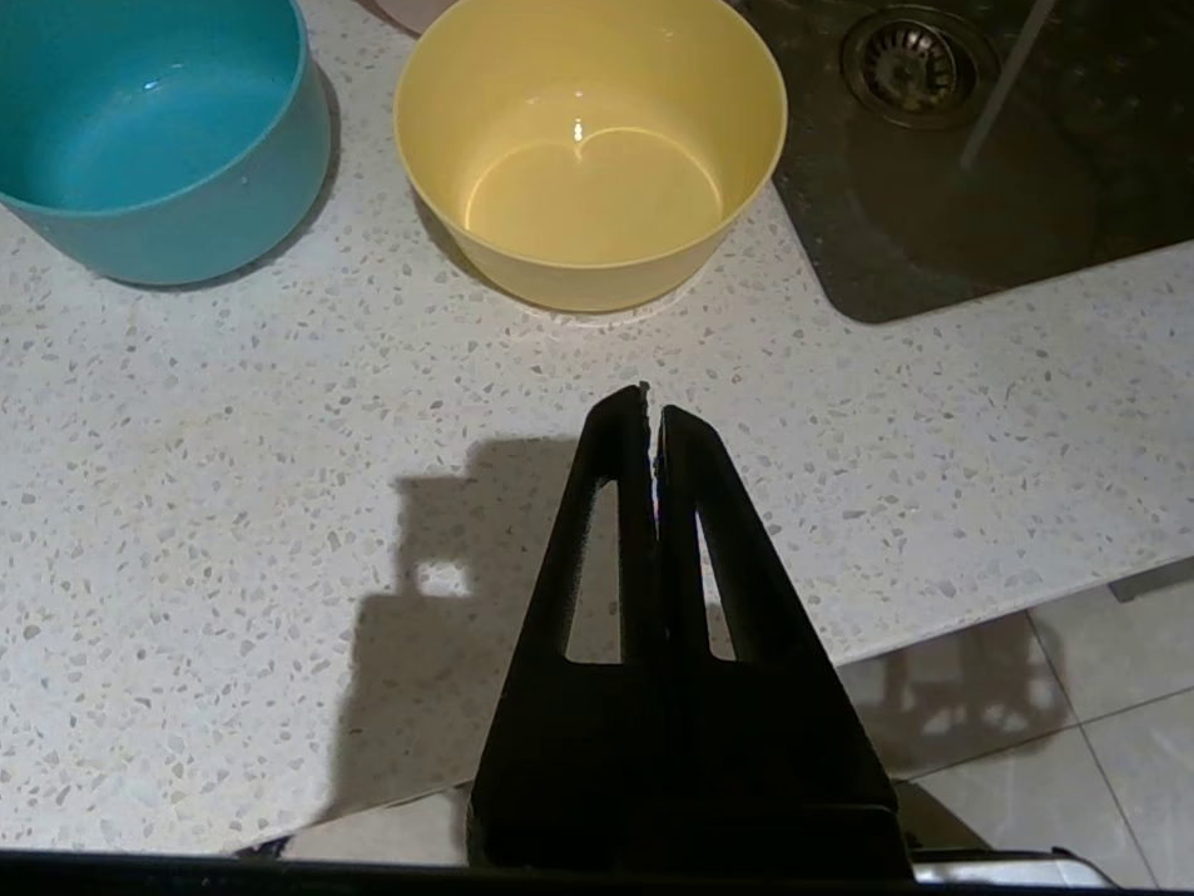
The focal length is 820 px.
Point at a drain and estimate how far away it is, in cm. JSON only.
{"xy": [916, 58], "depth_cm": 32.2}
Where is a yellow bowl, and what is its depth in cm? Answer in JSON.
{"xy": [593, 102], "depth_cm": 31.1}
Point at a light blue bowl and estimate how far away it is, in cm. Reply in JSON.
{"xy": [130, 104], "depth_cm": 31.2}
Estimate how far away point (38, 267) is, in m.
0.30
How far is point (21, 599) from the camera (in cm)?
25.8
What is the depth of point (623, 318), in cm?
29.0
